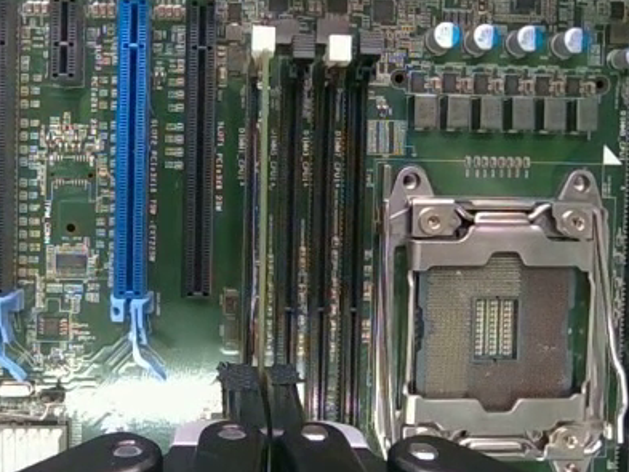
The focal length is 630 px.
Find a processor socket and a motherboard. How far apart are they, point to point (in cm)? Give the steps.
Processor socket: at (493, 324), depth ≈ 20.2 cm
Motherboard: at (133, 133), depth ≈ 19.3 cm
Difference in the image plane ≈ 13.0 cm
Depth difference = 20.2 − 19.3 = 0.9 cm
Distance = √(difference in the image plane² + depth difference²) = √(13.0² + 0.9²) = 13.0 cm
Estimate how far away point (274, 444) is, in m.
0.11
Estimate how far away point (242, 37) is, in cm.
19.9
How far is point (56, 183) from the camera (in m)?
0.20
